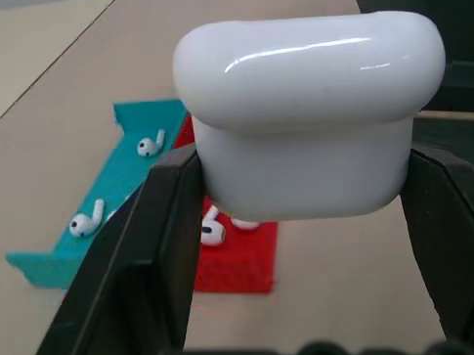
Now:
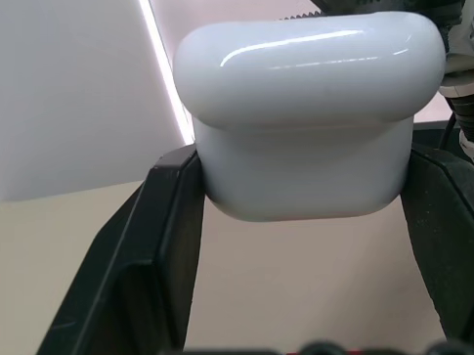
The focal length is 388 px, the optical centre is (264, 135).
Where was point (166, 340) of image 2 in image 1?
on the gripper
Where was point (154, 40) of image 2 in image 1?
out of view
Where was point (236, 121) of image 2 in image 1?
moved
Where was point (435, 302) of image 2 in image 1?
on the gripper
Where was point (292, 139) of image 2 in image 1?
moved
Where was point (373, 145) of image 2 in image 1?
moved
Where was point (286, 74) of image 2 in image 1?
moved
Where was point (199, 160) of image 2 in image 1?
on the gripper
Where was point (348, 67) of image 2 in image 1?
moved
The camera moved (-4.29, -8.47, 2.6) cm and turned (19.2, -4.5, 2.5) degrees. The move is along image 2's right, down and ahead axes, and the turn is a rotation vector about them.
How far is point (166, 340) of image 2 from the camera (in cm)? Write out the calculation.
In image 1: it moves with the camera, so can't triangulate
Depth ≈ 6.7 cm
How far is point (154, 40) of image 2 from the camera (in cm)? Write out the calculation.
In image 1: out of view, so can't triangulate
Depth ≈ 91.0 cm
